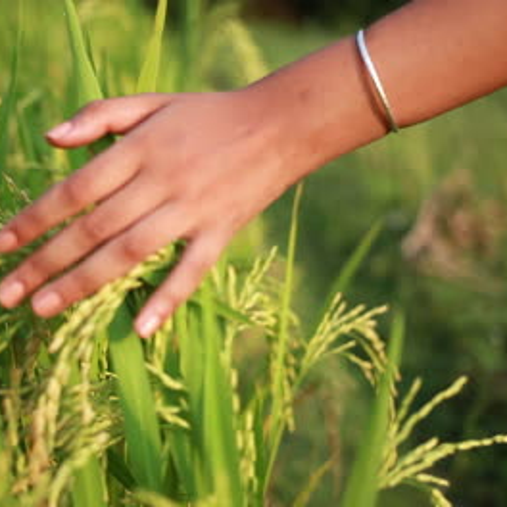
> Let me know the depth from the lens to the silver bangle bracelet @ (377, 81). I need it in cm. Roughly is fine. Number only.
50
